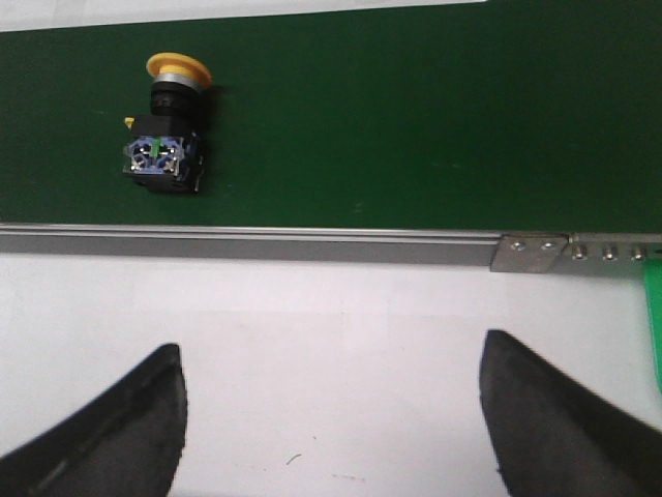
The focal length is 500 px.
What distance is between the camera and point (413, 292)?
33.6 centimetres

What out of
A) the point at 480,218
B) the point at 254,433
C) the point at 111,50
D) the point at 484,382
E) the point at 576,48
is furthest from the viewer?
the point at 111,50

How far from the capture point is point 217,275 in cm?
36.4

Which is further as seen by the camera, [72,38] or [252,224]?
[72,38]

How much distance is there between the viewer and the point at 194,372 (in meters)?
0.34

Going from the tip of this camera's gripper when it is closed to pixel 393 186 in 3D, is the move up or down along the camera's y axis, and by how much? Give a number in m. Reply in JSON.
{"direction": "up", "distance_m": 0.061}

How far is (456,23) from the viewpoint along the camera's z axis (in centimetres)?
31.2

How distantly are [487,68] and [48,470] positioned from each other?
0.967 feet

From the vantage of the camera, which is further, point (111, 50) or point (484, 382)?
point (111, 50)

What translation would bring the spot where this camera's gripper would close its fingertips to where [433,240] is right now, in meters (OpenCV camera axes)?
(0.055, -0.030, 0.168)

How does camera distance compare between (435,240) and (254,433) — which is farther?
(254,433)

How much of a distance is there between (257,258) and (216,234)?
0.193 feet

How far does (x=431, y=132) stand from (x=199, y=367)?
0.22 meters

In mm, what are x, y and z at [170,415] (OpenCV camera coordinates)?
(-33, 35, 102)

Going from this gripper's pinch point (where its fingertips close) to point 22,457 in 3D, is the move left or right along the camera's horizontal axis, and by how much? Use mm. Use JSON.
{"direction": "left", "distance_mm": 45}

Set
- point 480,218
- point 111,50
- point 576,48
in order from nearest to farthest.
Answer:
point 480,218 → point 576,48 → point 111,50

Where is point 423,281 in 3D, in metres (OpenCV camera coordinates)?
(0.059, 0.029, 0.338)

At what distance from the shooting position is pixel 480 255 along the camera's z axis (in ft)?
1.08

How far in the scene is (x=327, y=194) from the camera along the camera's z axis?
29.2 centimetres

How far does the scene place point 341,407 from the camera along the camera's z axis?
1.056ft

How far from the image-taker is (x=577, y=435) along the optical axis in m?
0.07

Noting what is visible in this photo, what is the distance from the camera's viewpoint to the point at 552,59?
294 mm

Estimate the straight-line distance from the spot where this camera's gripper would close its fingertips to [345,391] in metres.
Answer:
0.22

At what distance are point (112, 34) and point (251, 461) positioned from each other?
302 mm

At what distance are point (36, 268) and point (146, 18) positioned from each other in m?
0.23

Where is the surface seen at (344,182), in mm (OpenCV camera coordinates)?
(6, -32, 292)

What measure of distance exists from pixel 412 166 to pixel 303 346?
0.14 meters
